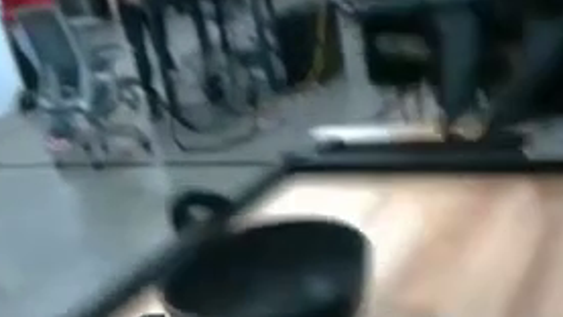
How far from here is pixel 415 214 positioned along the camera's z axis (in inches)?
27.60

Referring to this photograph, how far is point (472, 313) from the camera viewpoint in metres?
0.509

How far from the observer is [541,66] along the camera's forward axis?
0.388 metres

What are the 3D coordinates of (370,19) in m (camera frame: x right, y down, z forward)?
(0.054, -0.085, 0.426)

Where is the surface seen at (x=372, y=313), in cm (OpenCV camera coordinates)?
(7.3, 12.6, 52.9)

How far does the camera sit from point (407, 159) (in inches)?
31.49

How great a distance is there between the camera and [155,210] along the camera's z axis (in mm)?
3175

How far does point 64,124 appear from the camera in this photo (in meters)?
4.471

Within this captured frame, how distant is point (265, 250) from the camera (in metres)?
0.545

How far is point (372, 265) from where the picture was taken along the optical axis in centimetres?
60.8

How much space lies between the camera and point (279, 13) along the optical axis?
4435mm
